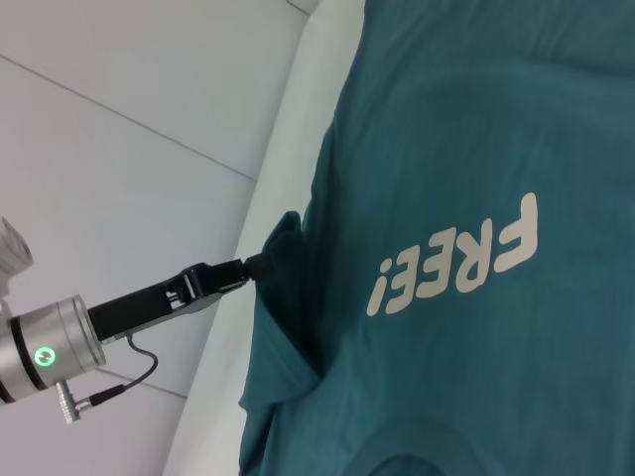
<question>does the surface at (525, 33) sit closer to the lens than the surface at (71, 71) does
Return a boolean.</question>
<answer>True</answer>
<question>does the surface at (193, 190) sit closer to the lens than the surface at (409, 347) does
Return a boolean.</question>
<answer>False</answer>
<question>does the surface at (386, 446) sit closer to the lens than the surface at (502, 367) does
Return a boolean.</question>
<answer>False</answer>
<question>What distance is the surface at (558, 297) from the camera at in centimetres? Number only.</question>
<answer>31.8</answer>
<question>Please compute the straight-line distance between the surface at (386, 446) and the surface at (193, 190). I need it in centimetres. Number only.</question>
<answer>69.8</answer>
